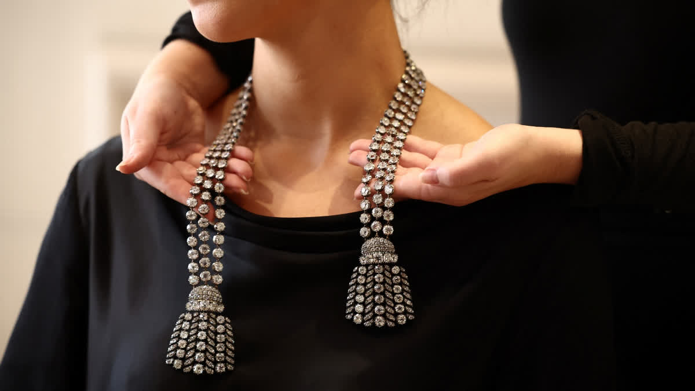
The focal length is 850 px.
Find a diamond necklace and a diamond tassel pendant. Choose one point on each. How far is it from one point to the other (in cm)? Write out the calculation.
Diamond necklace: pixel (365, 279), depth ~ 62.4 cm
Diamond tassel pendant: pixel (379, 287), depth ~ 61.6 cm
Difference across the image ~ 1.1 cm
Depth difference = 62.4 - 61.6 = 0.8 cm
Straight-line distance = sqrt(difference across the image**2 + depth difference**2) = sqrt(1.1**2 + 0.8**2) = 1.4 cm
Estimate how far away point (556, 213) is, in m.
0.642
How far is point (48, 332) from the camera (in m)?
0.720
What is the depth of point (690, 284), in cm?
76.0
